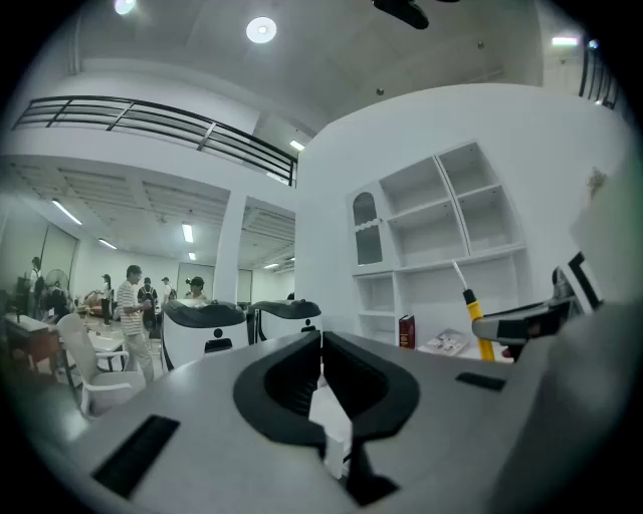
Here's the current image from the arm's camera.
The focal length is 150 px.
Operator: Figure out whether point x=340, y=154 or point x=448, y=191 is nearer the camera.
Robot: Point x=448, y=191
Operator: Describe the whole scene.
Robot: A fisheye view shows a grey tabletop with a black gripper in the foreground and a white wall with built-in shelves behind it. On the left, several people stand in a bright, open workspace with chairs and desks. A railed upper level and ceiling lights are visible above.
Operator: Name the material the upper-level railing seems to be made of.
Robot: Dark painted metal
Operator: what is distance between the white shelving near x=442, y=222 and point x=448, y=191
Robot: 0.8 feet
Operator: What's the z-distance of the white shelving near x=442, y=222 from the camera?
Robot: 2.7 feet
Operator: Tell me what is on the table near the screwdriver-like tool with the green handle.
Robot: The handle of that tool is yellow and black, not green, and a dark red box-like object stands to its left.
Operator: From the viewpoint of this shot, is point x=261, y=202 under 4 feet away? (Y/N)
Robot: N
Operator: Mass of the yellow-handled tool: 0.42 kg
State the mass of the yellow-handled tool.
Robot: The yellow-handled tool has a mass of 0.42 kg.
